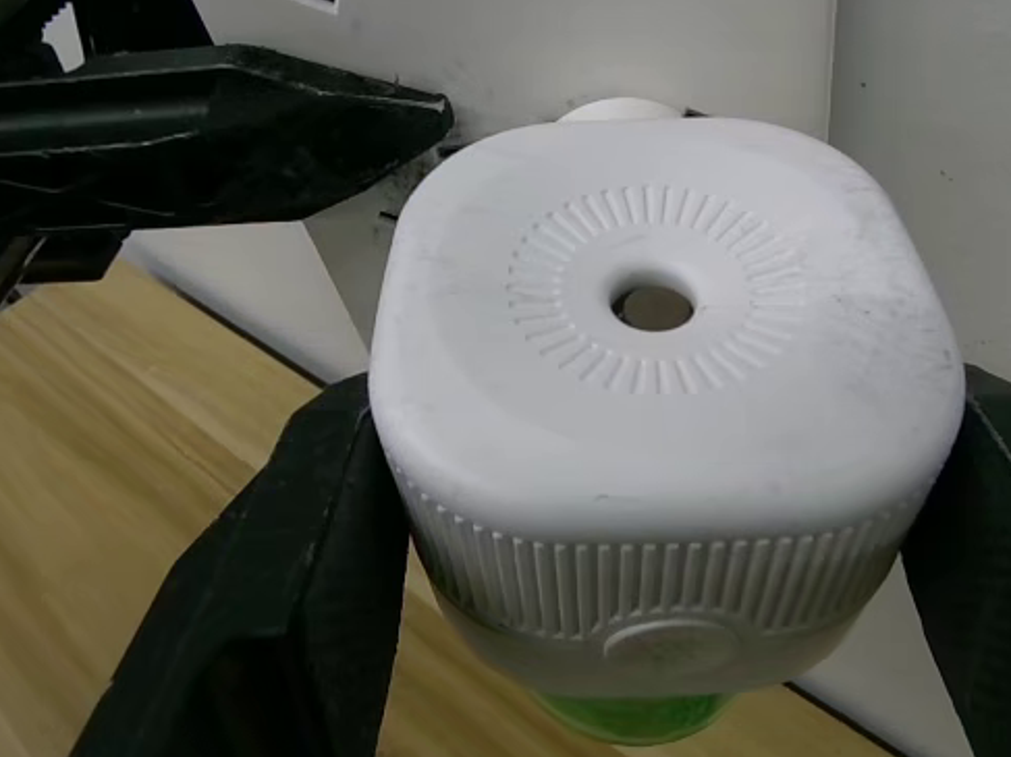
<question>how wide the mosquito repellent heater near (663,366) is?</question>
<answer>Approximately 5.4 cm.</answer>
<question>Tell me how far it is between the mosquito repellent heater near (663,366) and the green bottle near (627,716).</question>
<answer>Approximately 4.6 cm.</answer>
